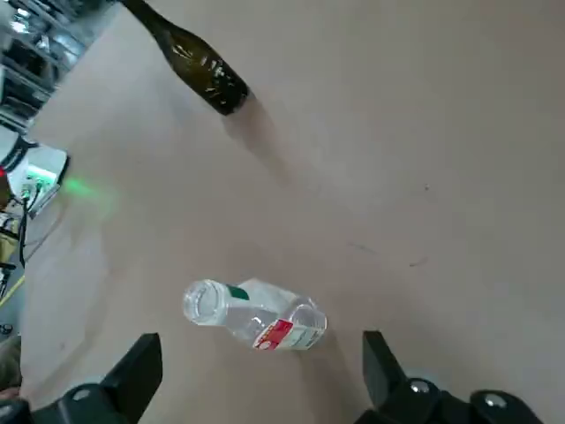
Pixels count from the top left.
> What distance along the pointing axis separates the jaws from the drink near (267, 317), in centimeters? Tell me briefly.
The approach depth from the fingertips to the drink near (267, 317) is about 16.1 centimeters.
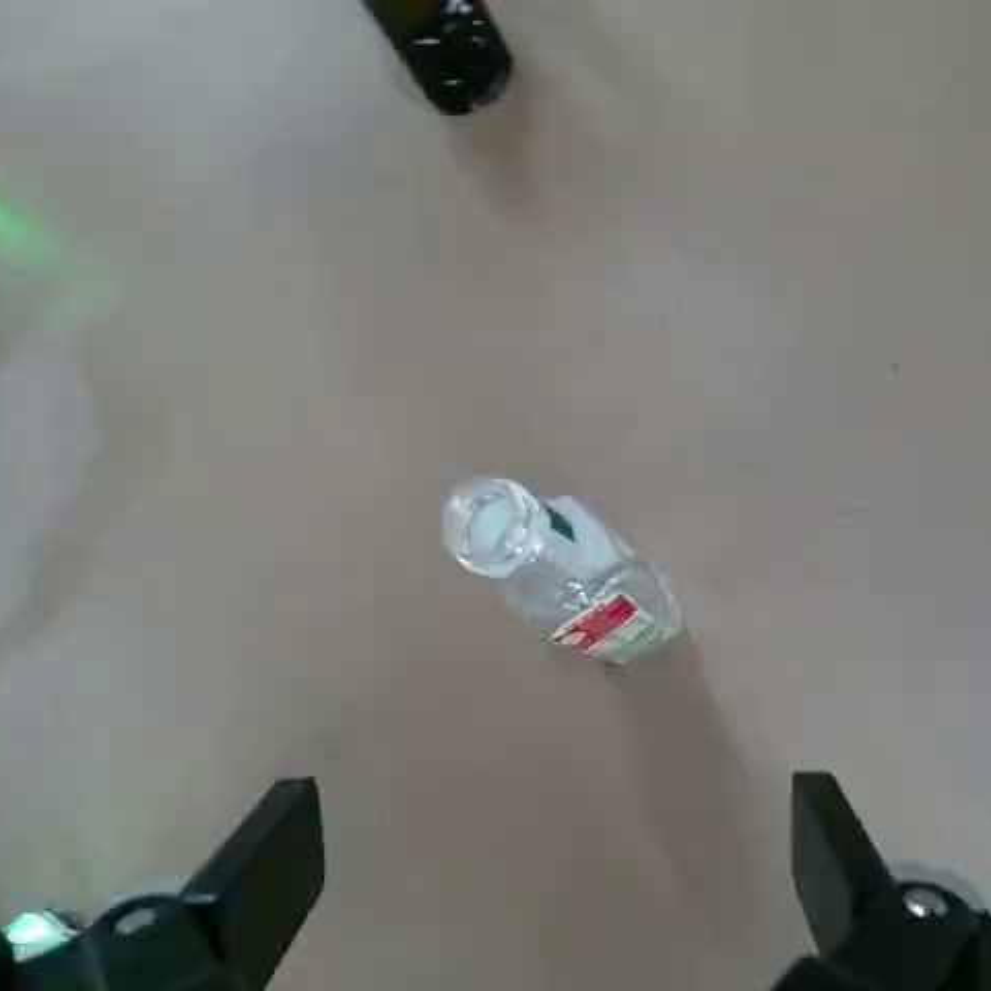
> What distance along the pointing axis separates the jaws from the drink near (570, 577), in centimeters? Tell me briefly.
The approach depth from the fingertips to the drink near (570, 577) is about 21.0 centimeters.
